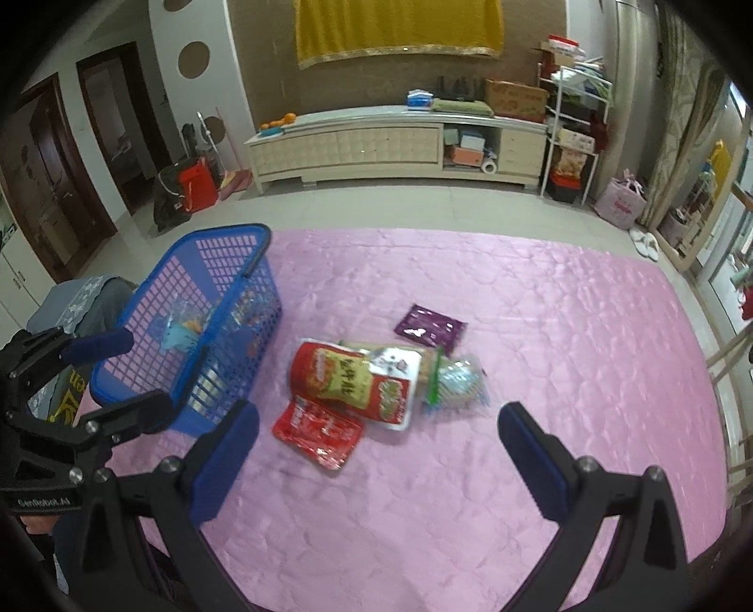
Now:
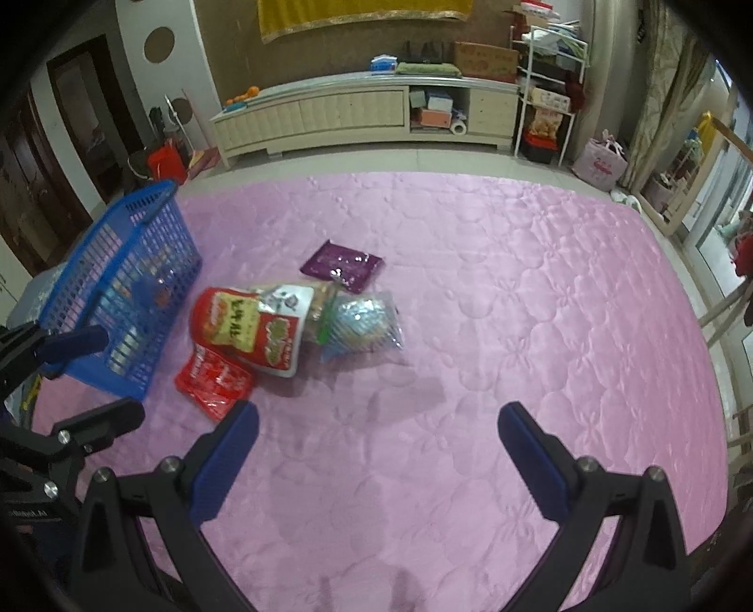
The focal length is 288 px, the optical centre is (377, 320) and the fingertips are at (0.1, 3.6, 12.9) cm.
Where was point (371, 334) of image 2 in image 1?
[468, 394]
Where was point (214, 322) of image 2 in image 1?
[320, 378]
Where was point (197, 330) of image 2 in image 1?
[299, 383]
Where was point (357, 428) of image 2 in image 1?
[456, 470]
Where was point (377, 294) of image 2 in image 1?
[465, 358]
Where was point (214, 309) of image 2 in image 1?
[320, 366]
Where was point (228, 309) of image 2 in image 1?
[337, 367]
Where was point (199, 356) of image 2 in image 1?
[300, 406]
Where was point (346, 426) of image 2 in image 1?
[447, 469]
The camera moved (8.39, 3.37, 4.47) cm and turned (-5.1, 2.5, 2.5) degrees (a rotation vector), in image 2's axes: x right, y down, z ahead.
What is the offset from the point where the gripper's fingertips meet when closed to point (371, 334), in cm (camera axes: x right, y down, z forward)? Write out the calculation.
Match in image 1: (468, 394)
Lens distortion: too large to triangulate
Depth ~ 23.1 cm
Right of the camera = (x - centre x) * depth / focal length = (371 - 377) * 23.1 / 288 = -0.5 cm
Down from the camera = (y - centre y) * depth / focal length = (334 - 320) * 23.1 / 288 = 1.1 cm
Offset = (right, down, depth) - fingertips = (-0.5, 1.1, 23.1) - (0.1, 3.6, 12.9) = (-0.6, -2.5, 10.2) cm
If I closed now, would that point be between the fingertips? no
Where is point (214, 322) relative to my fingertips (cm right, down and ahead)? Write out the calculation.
Match in image 1: (320, 378)
Lens distortion: too large to triangulate
Depth ~ 23.4 cm
Right of the camera ~ -14.9 cm
Down from the camera ~ 0.2 cm
Offset = (right, down, depth) - fingertips = (-14.9, 0.2, 23.4) - (0.1, 3.6, 12.9) = (-15.0, -3.4, 10.5) cm
If I closed now, would that point be between the fingertips? no
